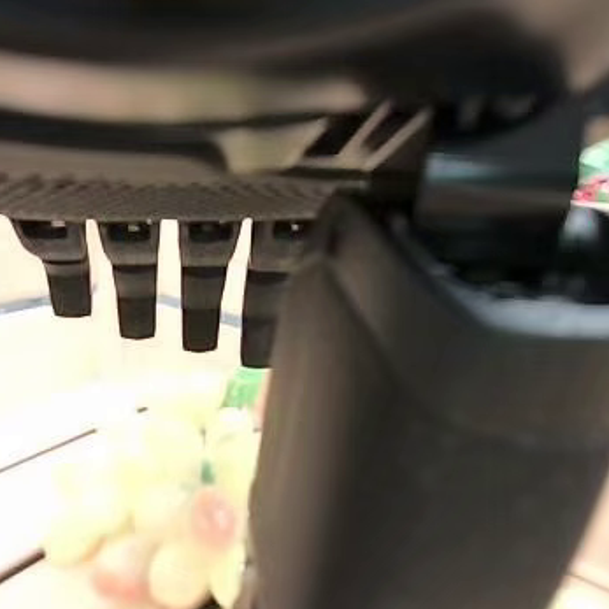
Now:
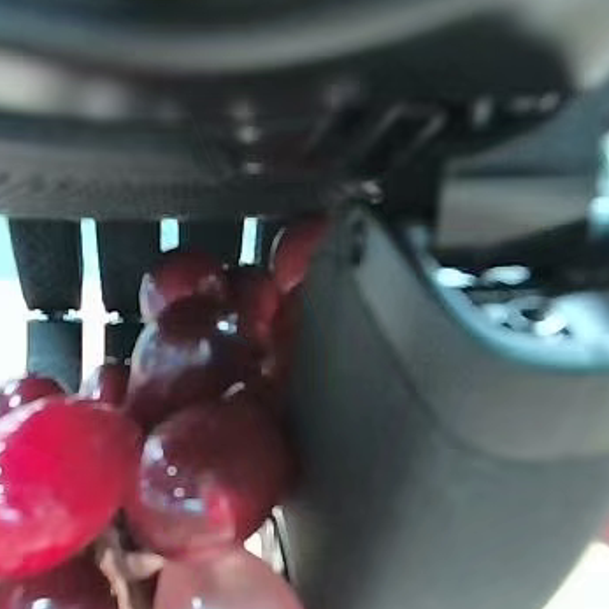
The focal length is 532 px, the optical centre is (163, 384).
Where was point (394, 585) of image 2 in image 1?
moved
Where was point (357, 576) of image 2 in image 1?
on the gripper
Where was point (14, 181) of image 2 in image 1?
on the gripper
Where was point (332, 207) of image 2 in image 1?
on the gripper
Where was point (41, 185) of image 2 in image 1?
on the gripper
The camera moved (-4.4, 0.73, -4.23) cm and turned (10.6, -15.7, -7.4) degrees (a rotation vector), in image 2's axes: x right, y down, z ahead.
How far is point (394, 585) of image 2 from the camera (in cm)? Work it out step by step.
In image 1: it moved, so can't triangulate
Estimated depth ≈ 6.5 cm
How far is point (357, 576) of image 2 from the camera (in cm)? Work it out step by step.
In image 1: it moves with the camera, so can't triangulate
Estimated depth ≈ 6.8 cm
